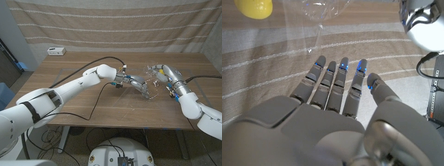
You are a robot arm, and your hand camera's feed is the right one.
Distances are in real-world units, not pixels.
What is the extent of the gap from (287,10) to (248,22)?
168 millimetres

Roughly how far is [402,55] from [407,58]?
0.06 metres

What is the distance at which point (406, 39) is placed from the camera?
71.9 cm

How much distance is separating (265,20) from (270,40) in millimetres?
95

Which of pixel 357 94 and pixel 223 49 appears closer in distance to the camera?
pixel 357 94

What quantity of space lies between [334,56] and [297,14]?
0.26 metres

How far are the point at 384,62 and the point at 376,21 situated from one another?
0.833 ft

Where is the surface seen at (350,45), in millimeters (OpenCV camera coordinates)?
(102, -206, 607)

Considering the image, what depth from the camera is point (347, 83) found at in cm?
64.3

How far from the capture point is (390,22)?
654 mm

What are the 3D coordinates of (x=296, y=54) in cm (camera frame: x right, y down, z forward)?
(-18.5, -13.1, 53.7)

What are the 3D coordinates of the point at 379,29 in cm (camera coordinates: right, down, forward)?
(29.9, -31.5, 64.5)

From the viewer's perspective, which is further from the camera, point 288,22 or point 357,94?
point 288,22

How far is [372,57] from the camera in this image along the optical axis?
666mm

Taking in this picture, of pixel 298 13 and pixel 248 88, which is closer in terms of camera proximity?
pixel 298 13

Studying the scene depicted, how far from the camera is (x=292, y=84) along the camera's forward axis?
0.55 metres

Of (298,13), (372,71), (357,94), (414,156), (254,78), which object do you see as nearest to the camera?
(414,156)

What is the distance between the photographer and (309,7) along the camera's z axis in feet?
1.19

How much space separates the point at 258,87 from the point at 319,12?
1.392 feet

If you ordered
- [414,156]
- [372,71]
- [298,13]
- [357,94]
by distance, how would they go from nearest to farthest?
[414,156]
[357,94]
[298,13]
[372,71]

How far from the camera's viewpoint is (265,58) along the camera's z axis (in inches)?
19.86

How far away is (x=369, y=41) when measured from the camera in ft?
2.09

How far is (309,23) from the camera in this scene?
0.51 metres
